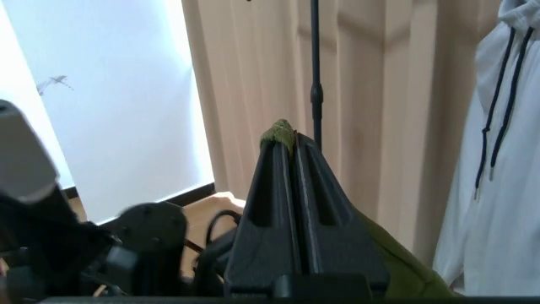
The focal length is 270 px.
When pixel column 472, row 49 and pixel column 402, row 74 are compared by camera distance, the farther is pixel column 402, row 74.
Comparing pixel column 478, row 287 and pixel column 505, row 83, the more distant object is pixel column 478, row 287.
The camera's distance to pixel column 440, row 138 comes out to 62.7 centimeters.
